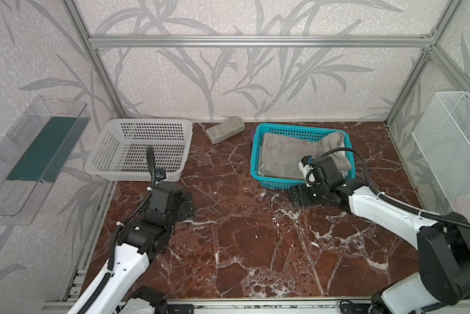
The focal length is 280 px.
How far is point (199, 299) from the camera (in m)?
0.801
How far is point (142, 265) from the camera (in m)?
0.523
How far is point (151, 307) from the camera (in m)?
0.634
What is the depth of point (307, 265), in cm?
85.5
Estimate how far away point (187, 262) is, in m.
0.860
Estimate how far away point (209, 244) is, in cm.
89.5
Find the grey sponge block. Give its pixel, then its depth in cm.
(233, 125), 119.5 cm
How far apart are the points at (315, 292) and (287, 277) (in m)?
0.085
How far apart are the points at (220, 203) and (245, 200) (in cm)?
9.2
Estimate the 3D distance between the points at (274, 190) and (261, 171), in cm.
8.8
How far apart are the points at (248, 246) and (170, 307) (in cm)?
28.1
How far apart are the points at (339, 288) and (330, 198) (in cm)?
32.7
